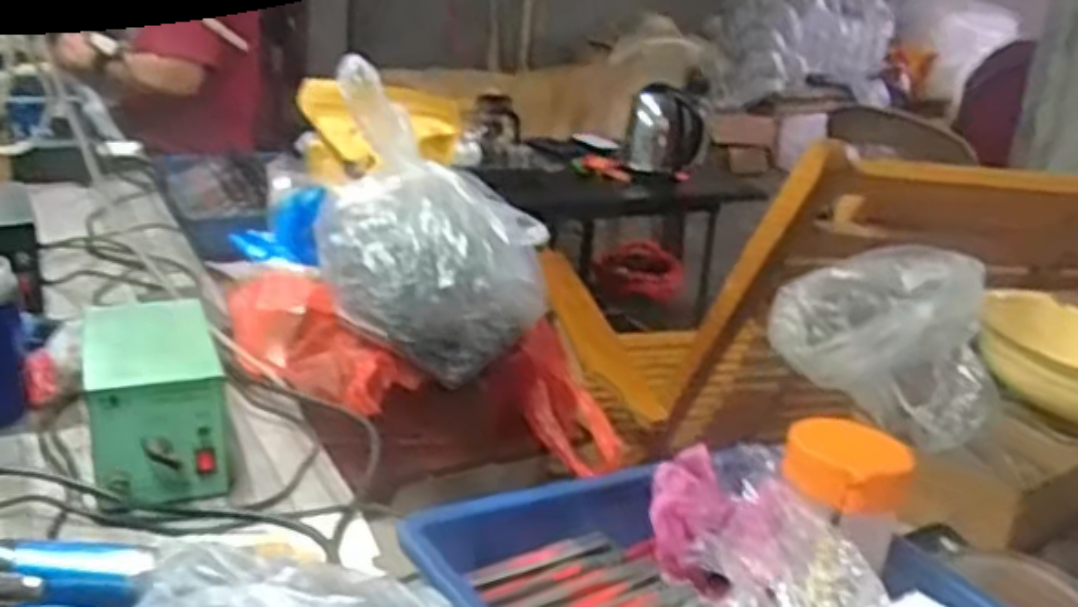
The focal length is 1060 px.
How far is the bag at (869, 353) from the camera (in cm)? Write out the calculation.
Opposite edges: (766, 328), (979, 328)
Actual span ≈ 16.7 cm
Span in the image = 979 - 766 = 213 px
Depth = focal length · actual span / span in the image = 1060 · 16.7 / 213 = 83.1 cm
